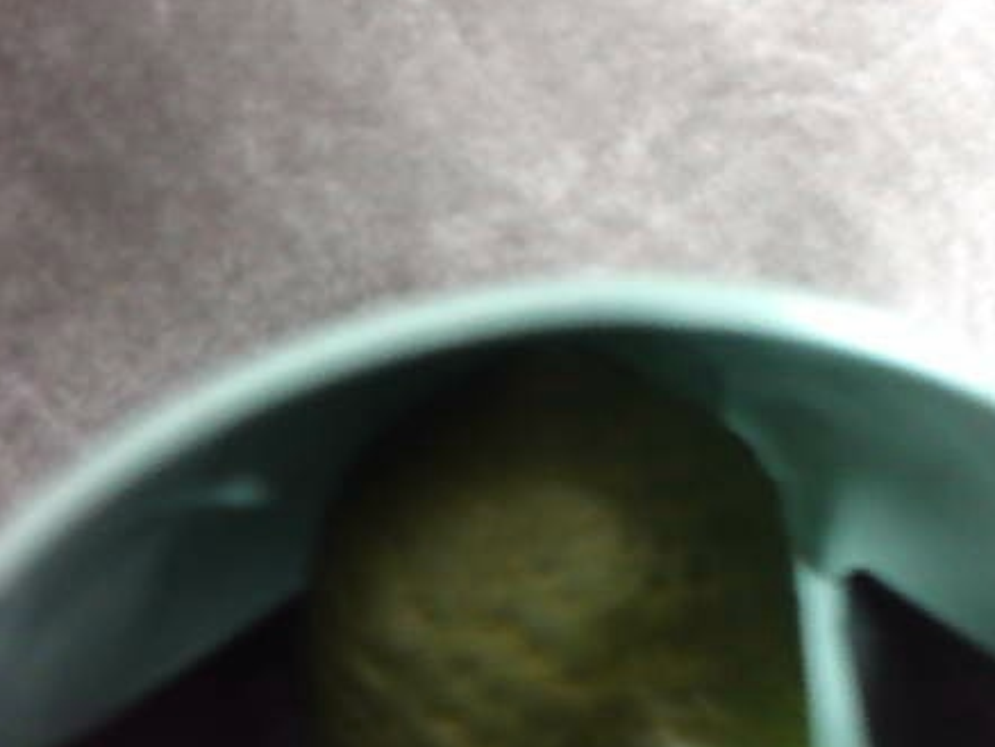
I want to know the distance between the gripper fingertips and the avocado. Report lengths in cm. Roughly is fine.

The avocado is located 4 centimetres from the end effector's fingertips.

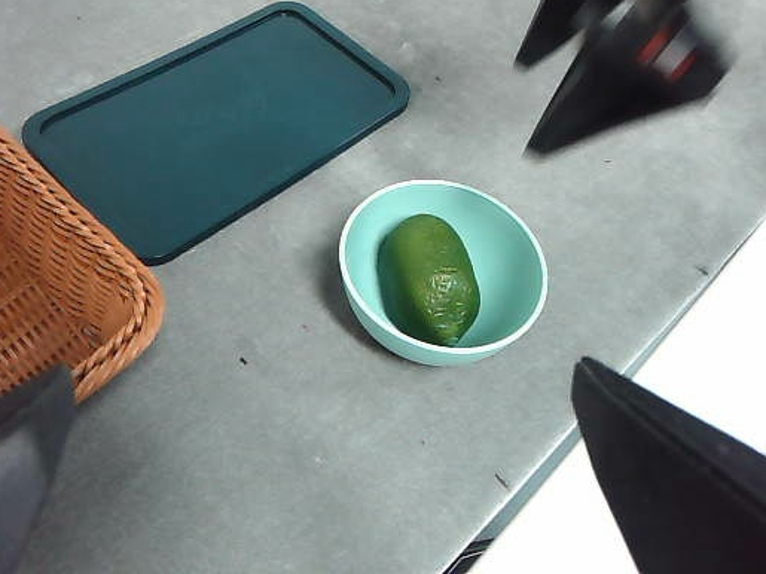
I want to know the distance between the gripper fingertips and the dark flat tray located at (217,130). Report lengths in cm. Roughly is fine.

The dark flat tray is located 40 centimetres from the end effector's fingertips.

